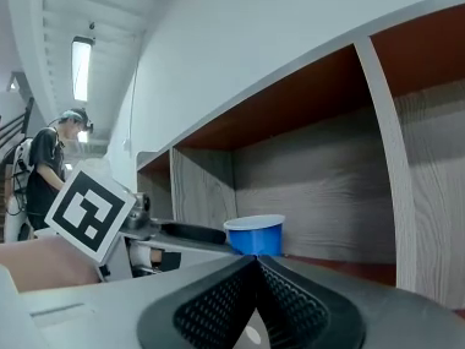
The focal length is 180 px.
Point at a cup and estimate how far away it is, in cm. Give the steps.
Pixel: (255, 233)
Opposite edges: (226, 235), (282, 235)
Span in the image = 282 − 226 = 56 px
Real span ≈ 6.3 cm
Distance = focal length × real span ÷ span in the image = 180 × 6.3 ÷ 56 = 20.2 cm
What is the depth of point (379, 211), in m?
0.203
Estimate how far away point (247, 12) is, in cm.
38.9
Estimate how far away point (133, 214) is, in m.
0.159
